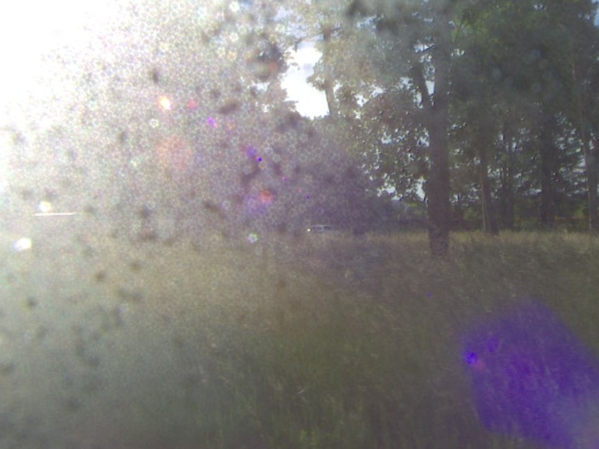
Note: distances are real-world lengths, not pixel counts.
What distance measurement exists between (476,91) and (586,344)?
16.2 metres

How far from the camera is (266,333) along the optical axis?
4.91 meters

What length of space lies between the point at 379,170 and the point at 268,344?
625 inches

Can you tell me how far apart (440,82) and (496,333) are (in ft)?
53.0

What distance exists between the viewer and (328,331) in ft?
16.0

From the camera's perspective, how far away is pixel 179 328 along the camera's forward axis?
216 inches

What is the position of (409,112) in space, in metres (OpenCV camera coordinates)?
(2.96, -2.89, 19.09)

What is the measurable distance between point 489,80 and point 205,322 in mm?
14969

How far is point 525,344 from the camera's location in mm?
4443

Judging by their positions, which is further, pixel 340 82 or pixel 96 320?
pixel 340 82

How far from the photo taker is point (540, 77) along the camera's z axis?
18.2m

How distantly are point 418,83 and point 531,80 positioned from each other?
420 centimetres

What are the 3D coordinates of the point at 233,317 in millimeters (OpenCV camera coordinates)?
(-480, 658, 5362)

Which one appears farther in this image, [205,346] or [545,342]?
[205,346]

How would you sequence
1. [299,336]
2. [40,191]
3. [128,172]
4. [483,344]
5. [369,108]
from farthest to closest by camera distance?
[40,191], [369,108], [128,172], [299,336], [483,344]

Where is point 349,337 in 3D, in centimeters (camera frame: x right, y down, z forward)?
(34, 73, 479)

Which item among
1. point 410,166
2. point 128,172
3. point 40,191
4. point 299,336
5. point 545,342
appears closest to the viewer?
point 545,342

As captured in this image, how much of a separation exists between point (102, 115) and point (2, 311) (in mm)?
8661

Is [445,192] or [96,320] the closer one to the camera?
[96,320]

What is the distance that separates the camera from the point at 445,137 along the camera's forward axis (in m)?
19.4

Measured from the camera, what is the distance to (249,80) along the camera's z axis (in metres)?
19.6

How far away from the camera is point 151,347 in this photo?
5507 millimetres

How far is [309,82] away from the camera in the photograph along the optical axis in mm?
24901
